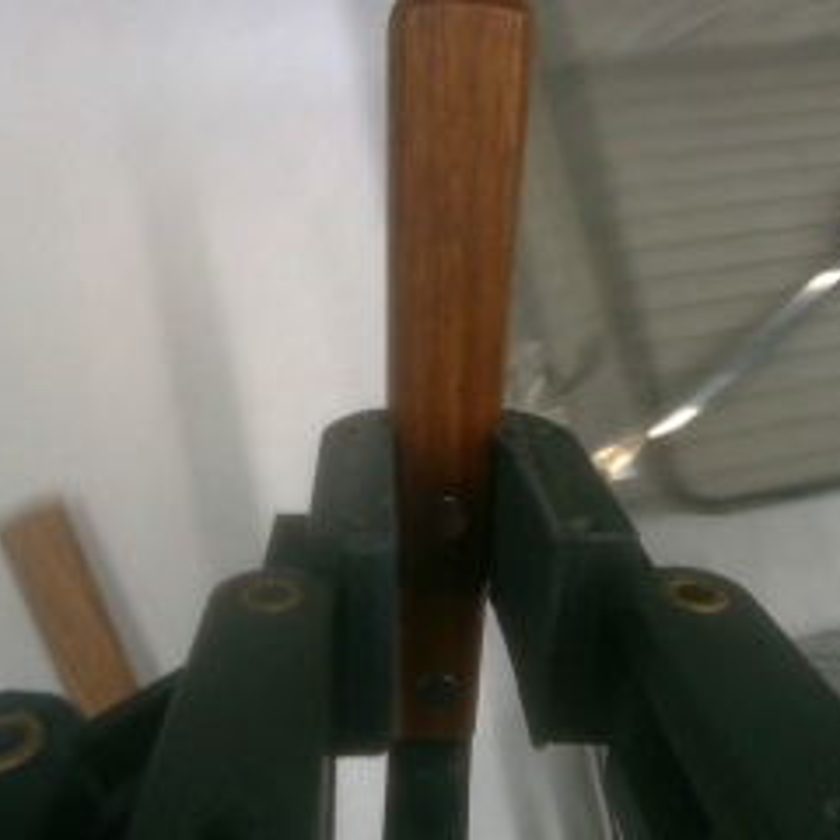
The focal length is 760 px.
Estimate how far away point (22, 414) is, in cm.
20.1
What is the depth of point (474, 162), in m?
0.07
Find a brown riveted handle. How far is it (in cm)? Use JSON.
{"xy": [460, 43], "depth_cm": 7.3}
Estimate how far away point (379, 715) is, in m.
0.07
